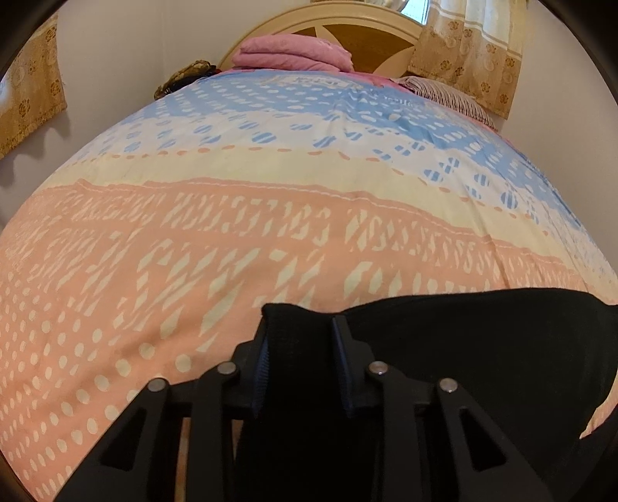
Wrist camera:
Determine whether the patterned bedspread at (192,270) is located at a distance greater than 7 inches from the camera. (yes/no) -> No.
